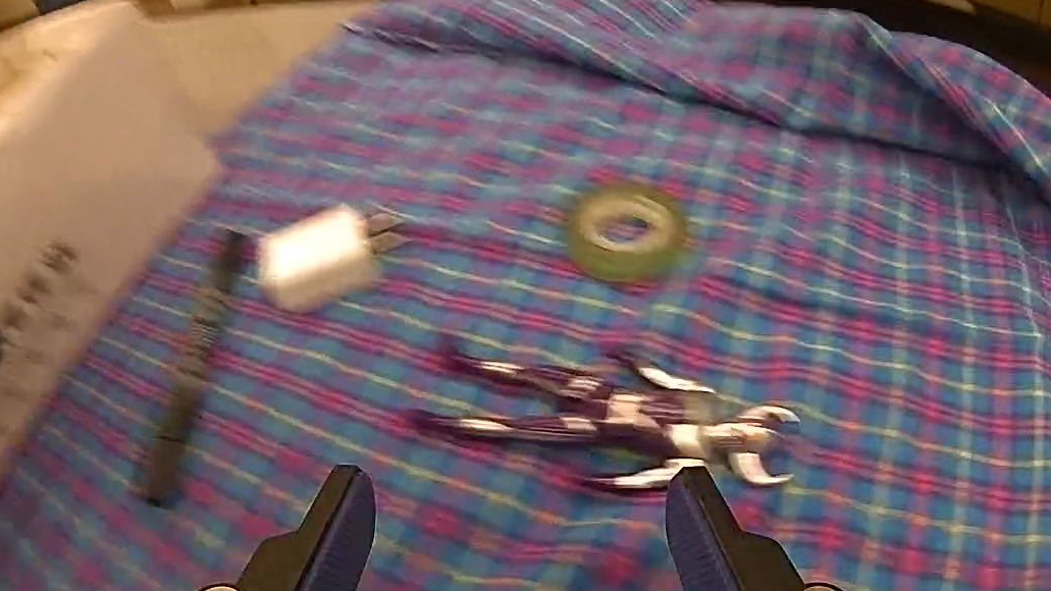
Question: If the green tape roll at (646, 253) tows the black pen at (170, 445) behind it, which way is the pair heading in the image, left or right?
Answer: Right.

Question: If the green tape roll at (646, 253) were moved to the other side of the black pen at (170, 445), which way would it travel in the picture, left or right?
Answer: Left.

Question: Which side of the photo is the plaid cloth at (1042, 432) on, right or left?
Answer: Right.

